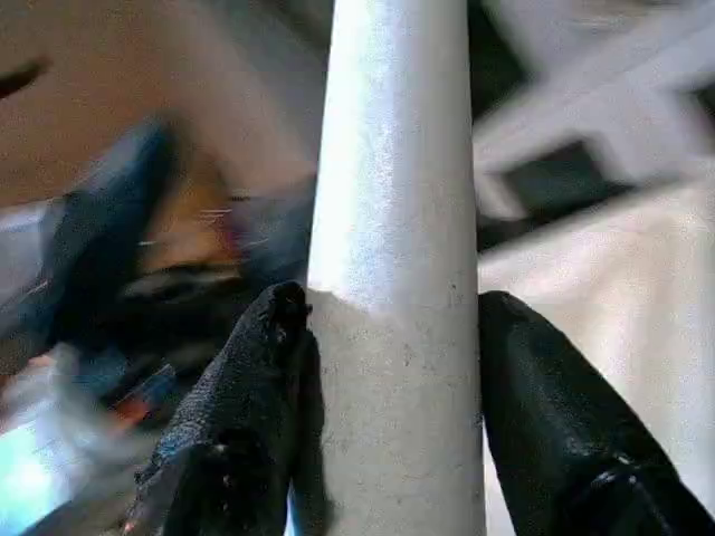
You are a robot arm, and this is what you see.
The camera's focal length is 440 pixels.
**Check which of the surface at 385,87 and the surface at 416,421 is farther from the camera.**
The surface at 385,87

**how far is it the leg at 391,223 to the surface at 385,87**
0.036 m

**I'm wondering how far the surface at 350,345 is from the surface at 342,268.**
0.016 m

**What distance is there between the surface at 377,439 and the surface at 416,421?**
0.008 m

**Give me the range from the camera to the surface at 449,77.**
0.109 m

